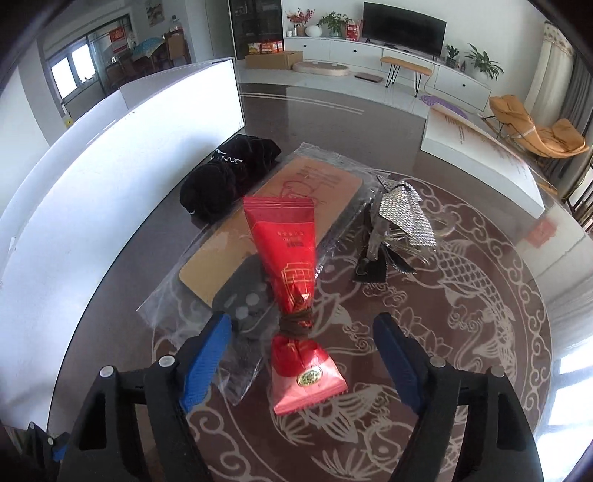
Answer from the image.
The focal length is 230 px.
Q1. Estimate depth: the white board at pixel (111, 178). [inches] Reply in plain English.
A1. The white board at pixel (111, 178) lies at roughly 5.1 in from the camera.

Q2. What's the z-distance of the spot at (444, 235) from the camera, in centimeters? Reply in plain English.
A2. From the viewpoint of this photo, the spot at (444, 235) is 16.7 cm away.

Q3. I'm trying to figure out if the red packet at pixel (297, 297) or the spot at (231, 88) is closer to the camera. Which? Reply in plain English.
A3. In the comparison between the red packet at pixel (297, 297) and the spot at (231, 88), the closer to the camera is the red packet at pixel (297, 297).

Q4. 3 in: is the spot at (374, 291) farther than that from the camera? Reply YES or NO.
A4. YES

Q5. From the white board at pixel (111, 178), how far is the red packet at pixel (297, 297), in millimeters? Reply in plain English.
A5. The direct distance between the white board at pixel (111, 178) and the red packet at pixel (297, 297) works out to 173 mm.

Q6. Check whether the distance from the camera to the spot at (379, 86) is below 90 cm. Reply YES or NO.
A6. NO

